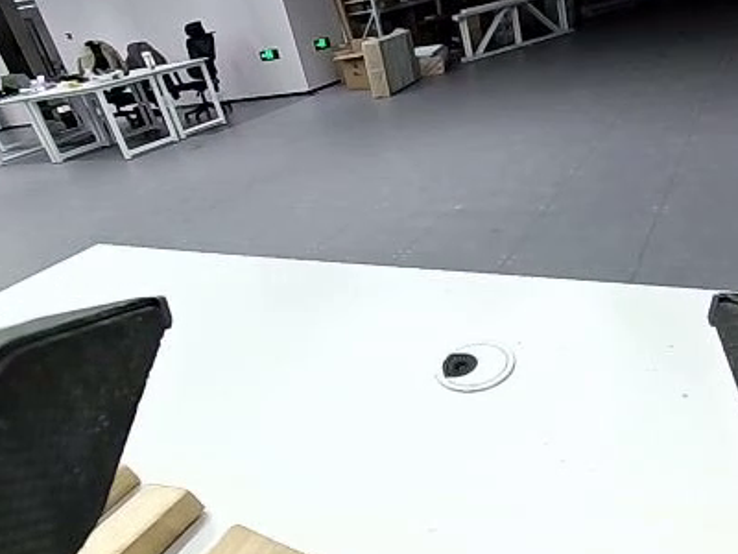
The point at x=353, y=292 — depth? Along the camera's viewing axis, the point at x=353, y=292 is 56.1 centimetres out.
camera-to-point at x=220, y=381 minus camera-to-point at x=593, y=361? The point at x=220, y=381 is more remote from the camera than the point at x=593, y=361 by 10.6 centimetres.
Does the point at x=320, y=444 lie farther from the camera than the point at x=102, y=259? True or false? false
